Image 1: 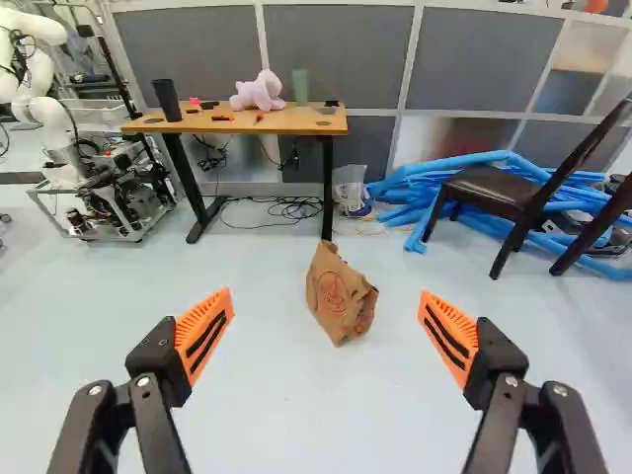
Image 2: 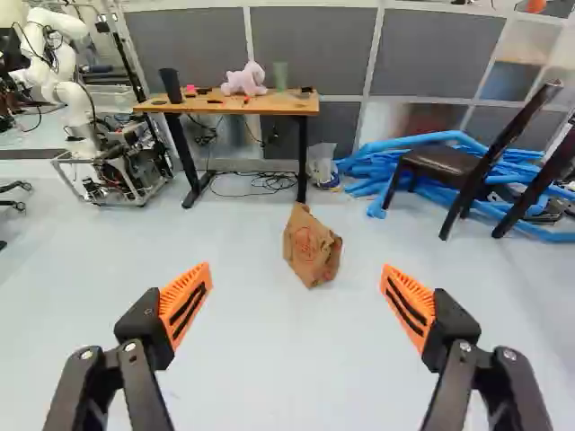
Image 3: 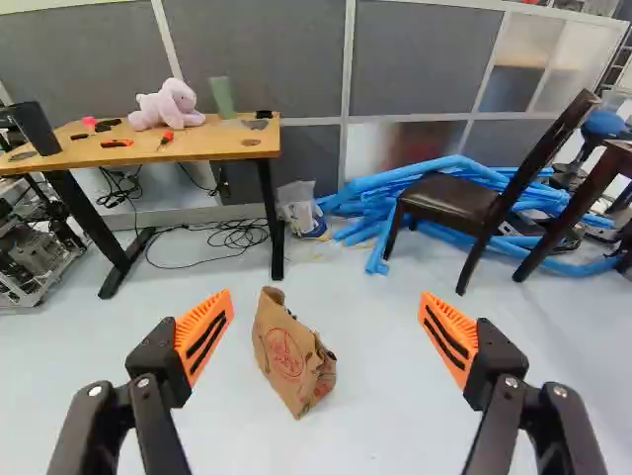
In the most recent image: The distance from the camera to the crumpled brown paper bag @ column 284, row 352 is 0.81 meters.
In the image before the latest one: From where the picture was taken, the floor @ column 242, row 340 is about 0.94 meters away.
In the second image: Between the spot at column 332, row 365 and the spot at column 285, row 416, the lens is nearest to the spot at column 285, row 416.
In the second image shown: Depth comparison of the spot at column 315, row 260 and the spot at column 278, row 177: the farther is the spot at column 278, row 177.
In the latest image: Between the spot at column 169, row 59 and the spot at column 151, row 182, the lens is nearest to the spot at column 169, row 59.
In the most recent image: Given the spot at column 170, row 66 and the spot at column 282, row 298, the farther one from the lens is the spot at column 170, row 66.
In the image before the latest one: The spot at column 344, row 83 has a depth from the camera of 1.57 meters.
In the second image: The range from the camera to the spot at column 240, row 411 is 0.76 meters.
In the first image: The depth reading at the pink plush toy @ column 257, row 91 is 1.20 meters.
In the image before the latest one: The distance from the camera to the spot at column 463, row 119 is 1.72 meters.
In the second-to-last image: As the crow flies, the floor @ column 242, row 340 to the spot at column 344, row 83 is 1.78 meters.
